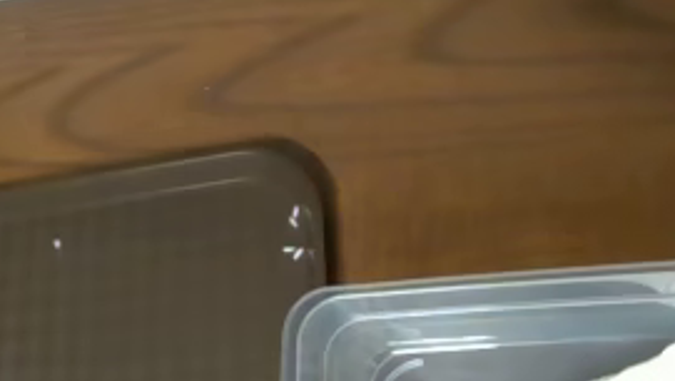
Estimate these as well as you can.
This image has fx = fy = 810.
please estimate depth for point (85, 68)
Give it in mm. Maybe 527 mm.
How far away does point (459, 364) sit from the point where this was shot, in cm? Approximately 39.5 cm.
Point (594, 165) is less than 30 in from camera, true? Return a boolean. true
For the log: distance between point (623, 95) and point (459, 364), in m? Around 0.161 m.
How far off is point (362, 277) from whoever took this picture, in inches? The depth is 16.9 in.
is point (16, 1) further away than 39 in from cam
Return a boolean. false
